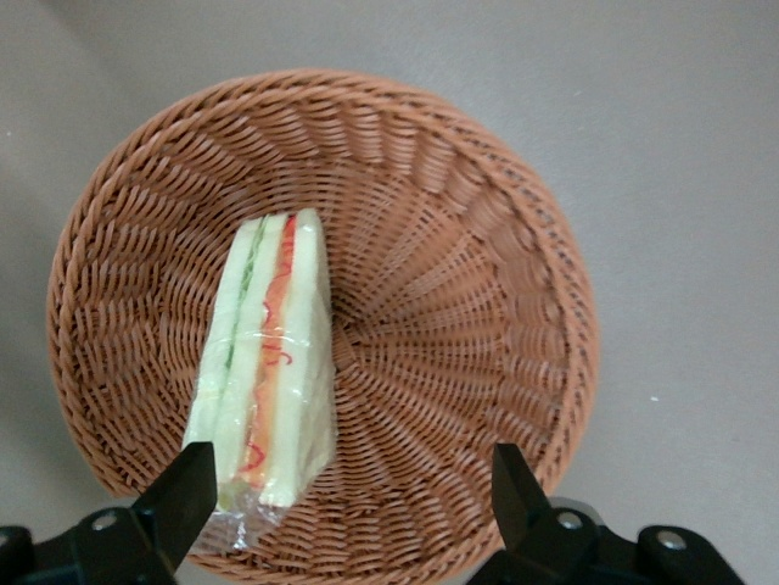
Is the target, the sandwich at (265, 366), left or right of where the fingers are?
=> left
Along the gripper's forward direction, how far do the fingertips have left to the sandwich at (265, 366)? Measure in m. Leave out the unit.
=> 0.047
